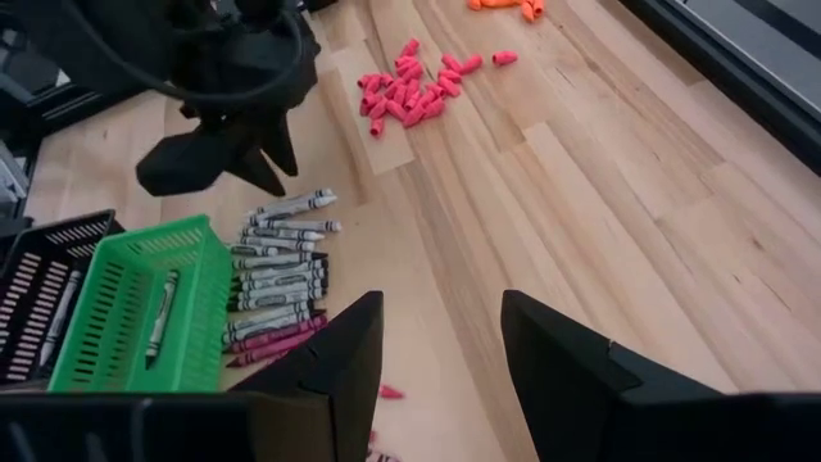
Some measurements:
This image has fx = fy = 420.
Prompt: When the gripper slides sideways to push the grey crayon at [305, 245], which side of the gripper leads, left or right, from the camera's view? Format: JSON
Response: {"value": "left"}

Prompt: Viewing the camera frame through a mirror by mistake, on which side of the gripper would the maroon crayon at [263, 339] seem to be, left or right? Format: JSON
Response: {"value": "right"}

